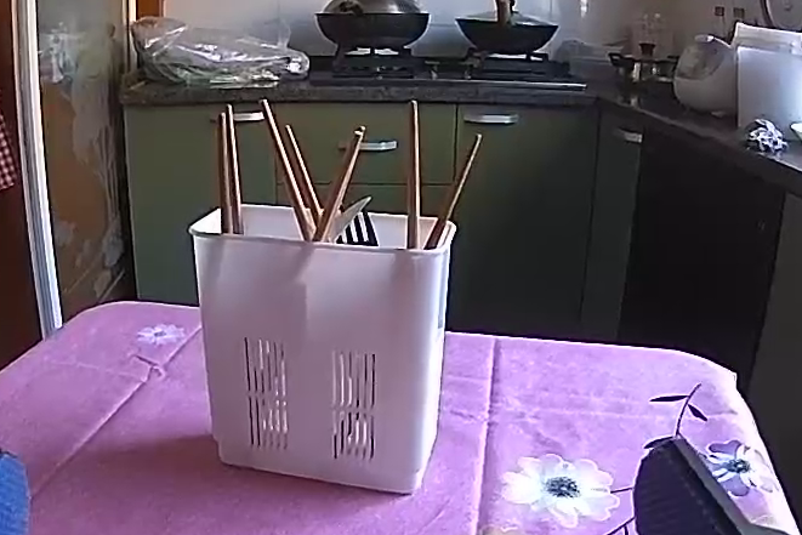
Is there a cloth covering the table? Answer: Yes, there is
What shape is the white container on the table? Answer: It is roughly a rectangular box with an open top.
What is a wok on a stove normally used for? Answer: Cooking food
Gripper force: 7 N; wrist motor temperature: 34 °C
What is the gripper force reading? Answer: 7 N
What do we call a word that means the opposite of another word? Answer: A word that means the opposite of another is called an antonym.
What does the holder located at (322, 347) measure across? Answer: Somewhere near 0.139 m.
